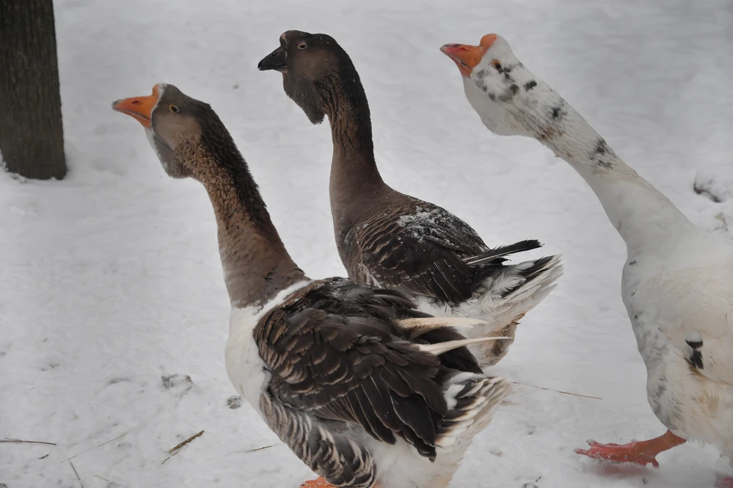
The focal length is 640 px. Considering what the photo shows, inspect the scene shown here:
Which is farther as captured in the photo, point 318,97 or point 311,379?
point 318,97

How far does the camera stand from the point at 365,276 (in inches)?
139

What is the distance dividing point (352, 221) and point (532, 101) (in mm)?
1300

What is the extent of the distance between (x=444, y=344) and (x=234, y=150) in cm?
138

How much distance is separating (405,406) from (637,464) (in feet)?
4.86

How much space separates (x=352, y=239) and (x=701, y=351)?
1.89 m

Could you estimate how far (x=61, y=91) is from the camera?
20.0 feet

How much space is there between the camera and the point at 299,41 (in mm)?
4020

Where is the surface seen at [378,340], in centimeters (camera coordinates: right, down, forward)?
(4, 34, 229)

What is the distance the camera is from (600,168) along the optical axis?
3010 millimetres

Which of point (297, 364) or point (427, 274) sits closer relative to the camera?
point (297, 364)

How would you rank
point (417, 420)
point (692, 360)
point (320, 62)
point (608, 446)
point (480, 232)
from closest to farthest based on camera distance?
point (417, 420)
point (692, 360)
point (608, 446)
point (320, 62)
point (480, 232)

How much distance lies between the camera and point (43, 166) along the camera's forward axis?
16.8 feet

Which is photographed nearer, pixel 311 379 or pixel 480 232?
pixel 311 379

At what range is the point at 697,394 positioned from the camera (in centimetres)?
258

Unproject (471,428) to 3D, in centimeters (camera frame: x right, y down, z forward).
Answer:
(37, 65, 226)

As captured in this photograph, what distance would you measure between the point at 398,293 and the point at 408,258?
775mm

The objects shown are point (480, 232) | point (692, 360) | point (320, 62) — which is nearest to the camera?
point (692, 360)

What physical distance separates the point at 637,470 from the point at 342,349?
5.43 ft

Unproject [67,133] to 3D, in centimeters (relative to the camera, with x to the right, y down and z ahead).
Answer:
(-265, -98, 570)

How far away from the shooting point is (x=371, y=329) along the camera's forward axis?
234 cm

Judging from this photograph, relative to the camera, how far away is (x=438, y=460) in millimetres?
2322

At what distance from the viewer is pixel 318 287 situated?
104 inches
